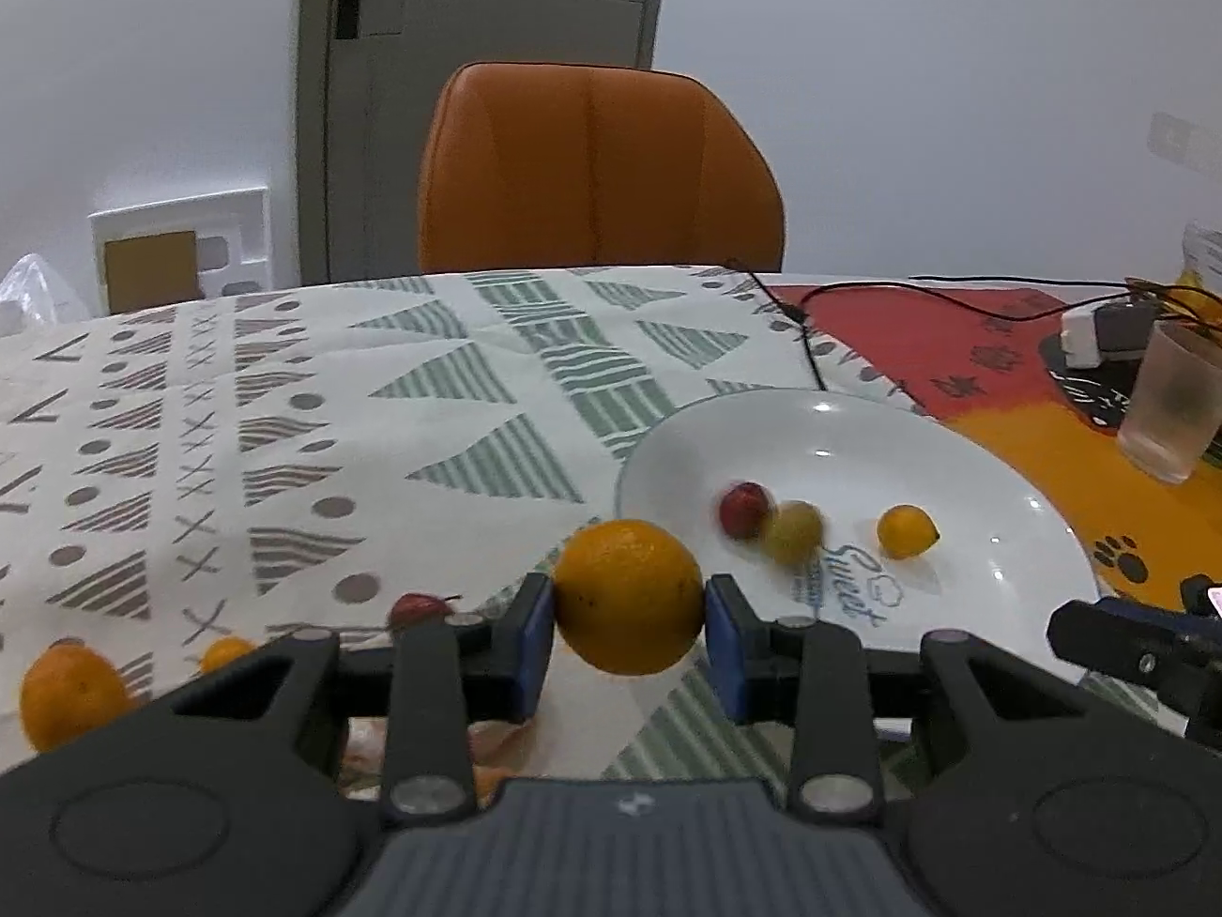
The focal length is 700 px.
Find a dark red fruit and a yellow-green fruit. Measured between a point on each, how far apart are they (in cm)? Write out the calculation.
Dark red fruit: at (746, 503), depth: about 28.7 cm
Yellow-green fruit: at (793, 533), depth: about 27.6 cm
Offset across the image: about 2.1 cm
Depth offset = 28.7 - 27.6 = 1.1 cm
Total distance = sqrt(offset across the image^2 + depth offset^2) = sqrt(2.1^2 + 1.1^2) = 2.4 cm
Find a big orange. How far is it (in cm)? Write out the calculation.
Pixel: (627, 584)
Edge pixels: (620, 520), (636, 673)
Apparent span = sqrt((636 - 620)^2 + (673 - 520)^2) = 154 px
Actual span: about 3.2 cm
Distance = focal length * actual span / apparent span = 700 * 3.2 / 154 = 14.5 cm
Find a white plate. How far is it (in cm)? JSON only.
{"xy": [1007, 558], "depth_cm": 27.9}
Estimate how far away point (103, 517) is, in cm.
24.1
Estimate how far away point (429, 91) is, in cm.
144.5
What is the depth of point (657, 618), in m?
0.133
